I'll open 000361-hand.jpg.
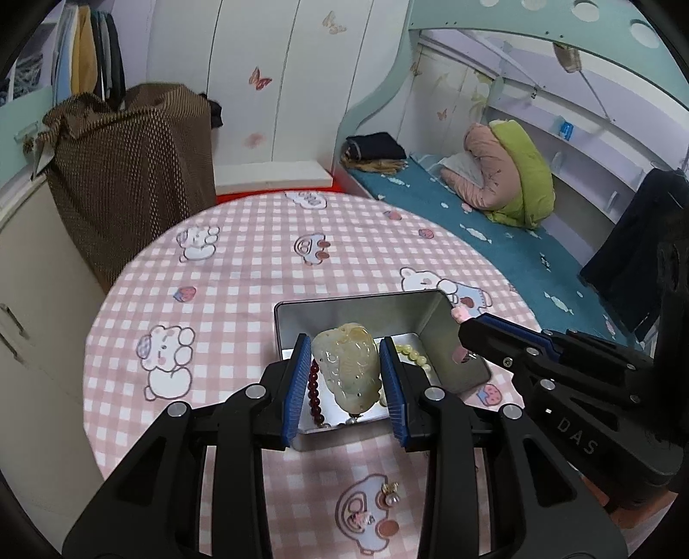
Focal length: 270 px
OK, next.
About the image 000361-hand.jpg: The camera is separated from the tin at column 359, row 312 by 212 mm.
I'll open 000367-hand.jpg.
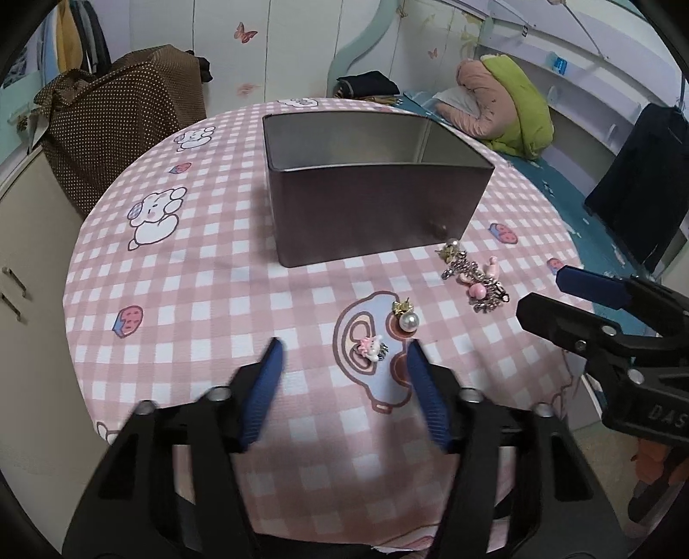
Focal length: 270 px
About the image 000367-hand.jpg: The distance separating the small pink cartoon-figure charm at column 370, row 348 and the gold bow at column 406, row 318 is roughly 25 mm.
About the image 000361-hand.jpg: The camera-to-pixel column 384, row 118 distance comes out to 1420 mm.
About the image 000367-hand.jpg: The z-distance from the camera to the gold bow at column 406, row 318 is 140 mm.
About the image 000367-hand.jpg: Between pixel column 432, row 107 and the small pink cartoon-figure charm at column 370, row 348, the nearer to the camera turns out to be the small pink cartoon-figure charm at column 370, row 348.
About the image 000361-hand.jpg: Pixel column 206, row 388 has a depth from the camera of 184 mm.
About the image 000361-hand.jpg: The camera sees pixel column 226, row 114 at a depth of 1093 mm.
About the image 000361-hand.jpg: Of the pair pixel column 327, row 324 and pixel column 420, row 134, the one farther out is pixel column 420, row 134.
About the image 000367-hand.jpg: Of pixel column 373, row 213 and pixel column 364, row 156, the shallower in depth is pixel column 373, row 213.
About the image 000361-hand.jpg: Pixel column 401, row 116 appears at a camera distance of 1437 mm.
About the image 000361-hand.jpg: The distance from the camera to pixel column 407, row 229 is 422 mm.
